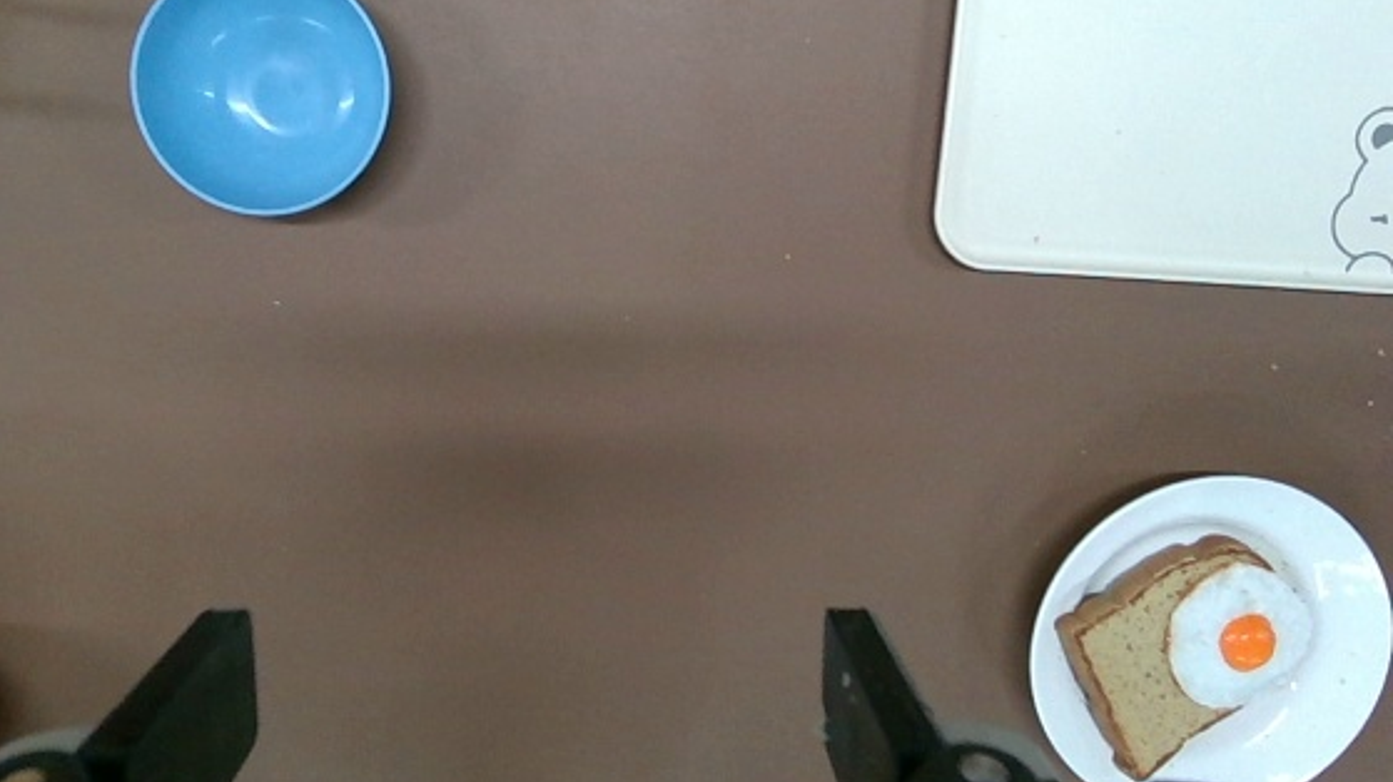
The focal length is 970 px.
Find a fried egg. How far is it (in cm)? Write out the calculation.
Position in the image: (1239, 628)
Edges: (1184, 690), (1288, 586)
Span in the image = sqrt((1288 - 1184)**2 + (690 - 586)**2) = 147 px
Physical span ~ 8.8 cm
Depth = focal length * physical span / span in the image = 970 * 8.8 / 147 = 58.1 cm
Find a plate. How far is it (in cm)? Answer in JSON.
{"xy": [1297, 728], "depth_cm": 60.3}
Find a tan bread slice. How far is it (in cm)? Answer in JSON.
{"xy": [1112, 638], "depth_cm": 57.5}
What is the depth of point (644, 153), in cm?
56.5
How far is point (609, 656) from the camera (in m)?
0.61
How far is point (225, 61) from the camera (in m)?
0.53
